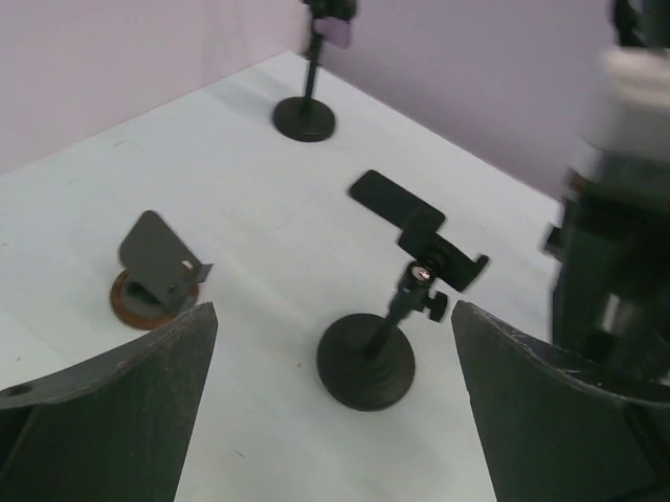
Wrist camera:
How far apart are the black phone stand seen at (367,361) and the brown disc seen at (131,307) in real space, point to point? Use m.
0.262 m

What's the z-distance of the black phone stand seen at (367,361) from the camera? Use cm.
44.4 cm

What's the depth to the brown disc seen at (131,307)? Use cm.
43.8 cm

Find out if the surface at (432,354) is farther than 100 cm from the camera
No

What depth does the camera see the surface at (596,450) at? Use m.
0.067 m

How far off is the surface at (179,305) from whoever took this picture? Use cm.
42.6 cm

